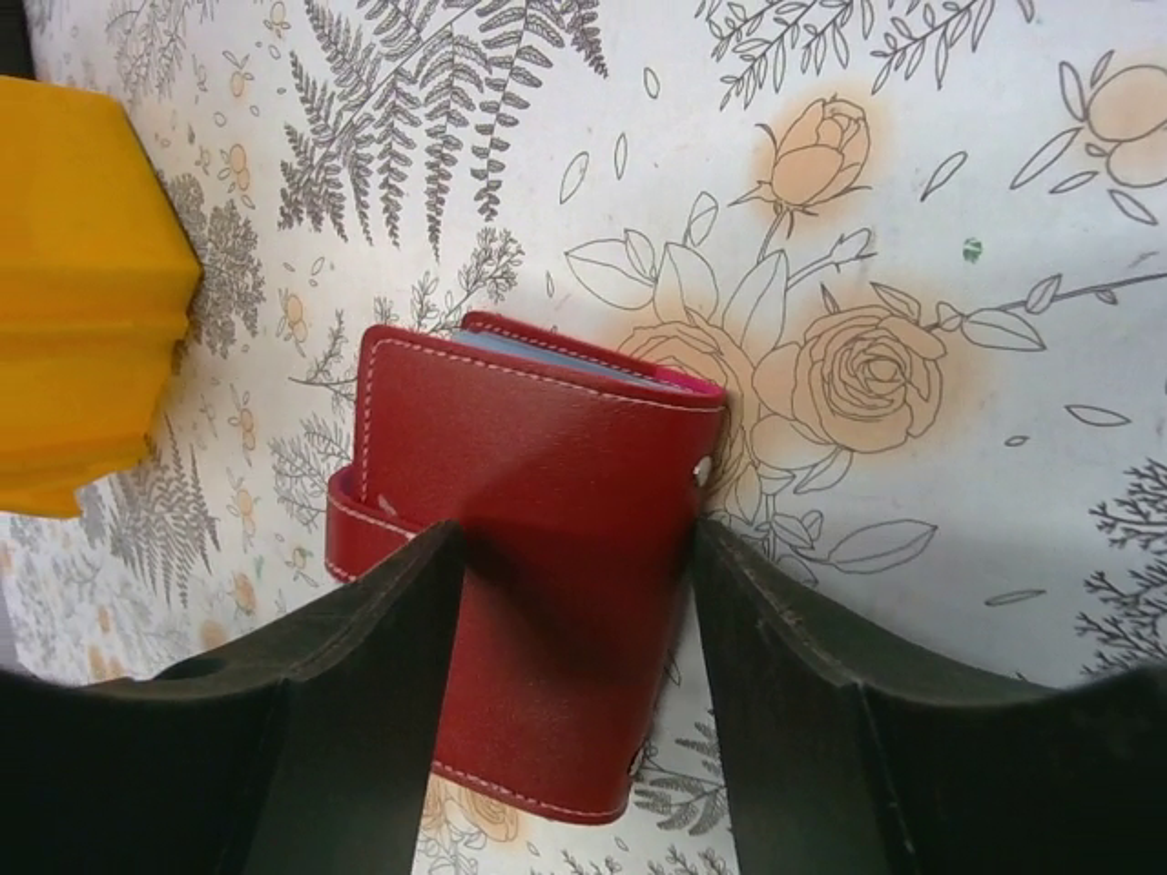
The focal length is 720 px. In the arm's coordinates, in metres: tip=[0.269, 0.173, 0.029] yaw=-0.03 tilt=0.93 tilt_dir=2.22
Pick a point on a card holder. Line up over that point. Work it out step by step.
Card holder: pixel (566, 447)
Going straight down, the gripper lands at: (577, 539)
Gap right in the image ≈ 0.003 m
Gap up in the image ≈ 0.020 m
Image right, in the arm's axes = (cos(yaw), sin(yaw)) = (cos(-0.03), sin(-0.03)) = (1.000, -0.030)
Image up, in the arm's axes = (-sin(yaw), cos(yaw)) = (0.030, 1.000)
Move = gap right × image right + gap up × image up = 0.003 × (1.000, -0.030) + 0.020 × (0.030, 1.000) = (0.004, 0.020) m
New position = tip + move = (0.269, 0.173) + (0.004, 0.020) = (0.273, 0.193) m
Distance to move = √(0.004² + 0.020²) = 0.02040 m
Lined up before the move (within 0.02 m)? 0.02040 ≥ 0.02, so no
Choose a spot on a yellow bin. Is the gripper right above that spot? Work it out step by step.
Yellow bin: pixel (99, 265)
Going straight down, the gripper lands at: (577, 539)
Gap right in the image ≈ -0.203 m
Gap up in the image ≈ 0.062 m
Image right, in the arm's axes = (cos(yaw), sin(yaw)) = (cos(-0.03), sin(-0.03)) = (1.000, -0.030)
Image up, in the arm's axes = (-sin(yaw), cos(yaw)) = (0.030, 1.000)
Move = gap right × image right + gap up × image up = -0.203 × (1.000, -0.030) + 0.062 × (0.030, 1.000) = (-0.201, 0.068) m
New position = tip + move = (0.269, 0.173) + (-0.201, 0.068) = (0.068, 0.241) m
Distance to move = √((-0.201)² + 0.068²) = 0.212 m
Lined up (within 0.02 m)? 0.212 ≥ 0.02, so no
